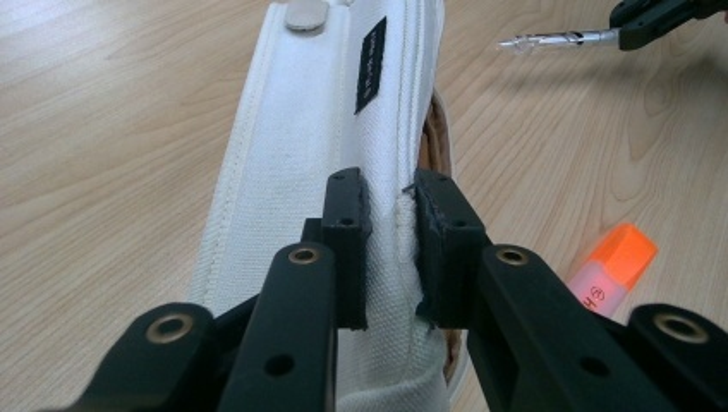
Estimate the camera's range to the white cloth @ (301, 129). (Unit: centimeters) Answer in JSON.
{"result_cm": 19.5}
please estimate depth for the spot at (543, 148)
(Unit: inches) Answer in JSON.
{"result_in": 9.6}
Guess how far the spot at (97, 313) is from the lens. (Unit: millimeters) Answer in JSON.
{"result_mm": 154}
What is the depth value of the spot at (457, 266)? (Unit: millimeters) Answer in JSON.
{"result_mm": 82}
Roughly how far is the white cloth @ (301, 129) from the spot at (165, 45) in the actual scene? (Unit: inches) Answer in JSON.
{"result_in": 4.4}
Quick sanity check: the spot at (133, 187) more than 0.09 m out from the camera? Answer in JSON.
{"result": true}
